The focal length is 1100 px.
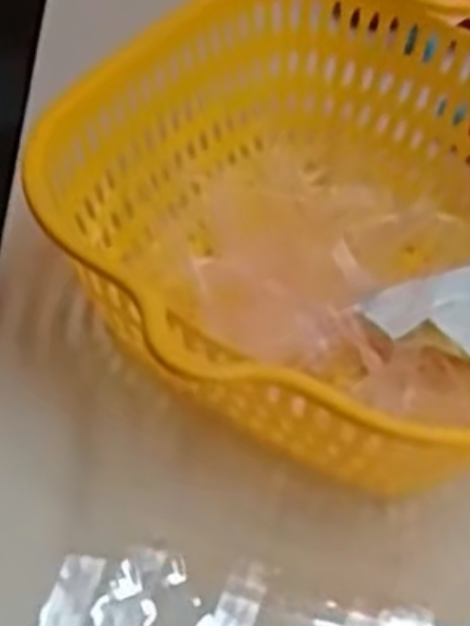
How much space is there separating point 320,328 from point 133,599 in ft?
0.376

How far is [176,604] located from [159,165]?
17.1cm

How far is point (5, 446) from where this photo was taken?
37.1cm

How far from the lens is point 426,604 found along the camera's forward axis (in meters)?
0.353

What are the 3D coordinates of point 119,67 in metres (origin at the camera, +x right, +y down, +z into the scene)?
(-0.041, -0.086, 0.385)

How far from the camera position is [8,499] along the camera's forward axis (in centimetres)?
36.1

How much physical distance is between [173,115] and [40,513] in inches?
6.41

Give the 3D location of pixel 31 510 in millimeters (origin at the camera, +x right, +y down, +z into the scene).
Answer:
(-66, 64, 362)

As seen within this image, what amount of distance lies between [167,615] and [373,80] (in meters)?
0.242

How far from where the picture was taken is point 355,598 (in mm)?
353

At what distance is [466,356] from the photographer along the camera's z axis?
393 millimetres

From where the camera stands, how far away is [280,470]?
381mm

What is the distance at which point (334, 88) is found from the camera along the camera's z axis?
1.542 feet

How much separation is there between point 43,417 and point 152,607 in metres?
0.079

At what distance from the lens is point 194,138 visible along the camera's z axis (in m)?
0.440

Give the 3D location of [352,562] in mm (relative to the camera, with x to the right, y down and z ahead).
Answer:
(38, 81, 362)

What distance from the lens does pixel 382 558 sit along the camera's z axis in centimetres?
36.4
